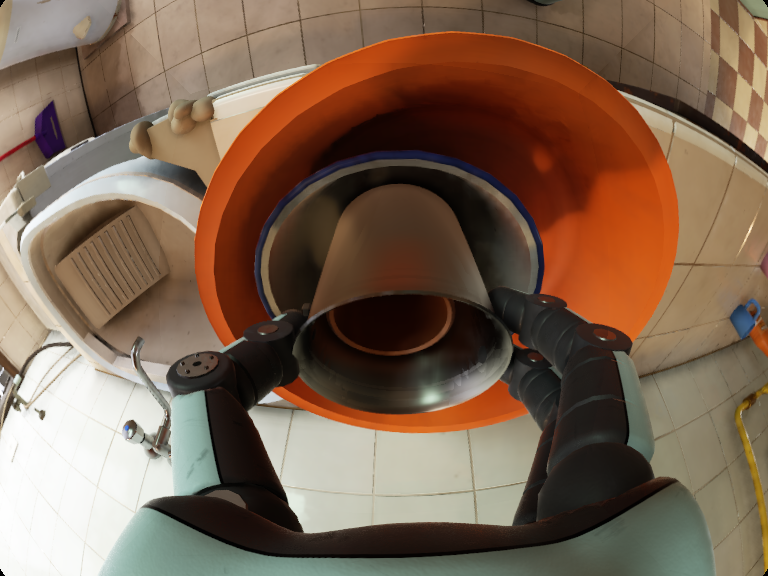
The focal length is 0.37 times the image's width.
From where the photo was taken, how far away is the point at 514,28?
2.051ft

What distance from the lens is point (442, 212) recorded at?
16.4 centimetres

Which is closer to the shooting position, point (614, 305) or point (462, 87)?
point (462, 87)

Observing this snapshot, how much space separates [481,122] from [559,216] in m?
0.104

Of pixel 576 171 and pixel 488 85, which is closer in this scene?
pixel 488 85

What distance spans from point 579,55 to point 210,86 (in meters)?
1.409

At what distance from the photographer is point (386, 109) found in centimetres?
13.4

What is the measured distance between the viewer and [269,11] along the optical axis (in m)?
0.602

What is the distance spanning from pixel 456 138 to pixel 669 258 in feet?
0.533

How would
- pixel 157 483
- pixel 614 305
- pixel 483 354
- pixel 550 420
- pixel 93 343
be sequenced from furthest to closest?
pixel 93 343
pixel 157 483
pixel 614 305
pixel 483 354
pixel 550 420

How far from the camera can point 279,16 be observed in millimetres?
621

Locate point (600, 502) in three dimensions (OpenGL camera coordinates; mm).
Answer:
(33, -33, -26)

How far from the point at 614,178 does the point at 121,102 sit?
5.494 ft

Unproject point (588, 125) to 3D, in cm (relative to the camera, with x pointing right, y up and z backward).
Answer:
(9.6, 7.7, -9.6)

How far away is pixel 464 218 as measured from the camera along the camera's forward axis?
19.8 centimetres

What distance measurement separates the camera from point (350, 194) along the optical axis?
189 millimetres

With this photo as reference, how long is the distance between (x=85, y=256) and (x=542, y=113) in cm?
80.0

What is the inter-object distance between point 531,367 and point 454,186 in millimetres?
120

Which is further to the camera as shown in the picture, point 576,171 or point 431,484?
point 431,484

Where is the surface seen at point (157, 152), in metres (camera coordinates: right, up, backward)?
(-0.192, 0.115, -0.171)

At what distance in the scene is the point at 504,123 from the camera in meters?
0.151

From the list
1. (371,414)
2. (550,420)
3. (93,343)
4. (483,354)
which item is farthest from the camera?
(93,343)

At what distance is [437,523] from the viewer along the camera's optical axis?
0.032m
